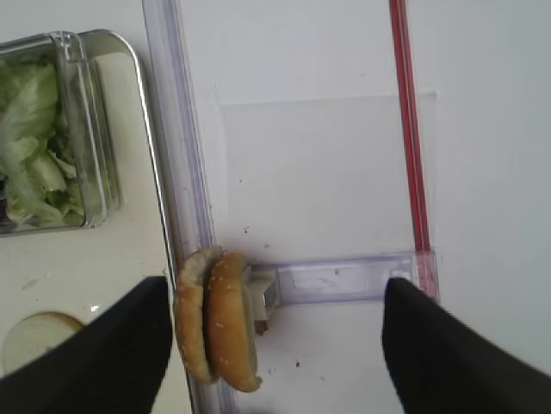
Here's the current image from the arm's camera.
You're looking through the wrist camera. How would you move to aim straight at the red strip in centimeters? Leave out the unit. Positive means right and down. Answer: [8.5, -7.9]
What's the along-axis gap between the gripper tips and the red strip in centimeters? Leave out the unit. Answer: 21.5
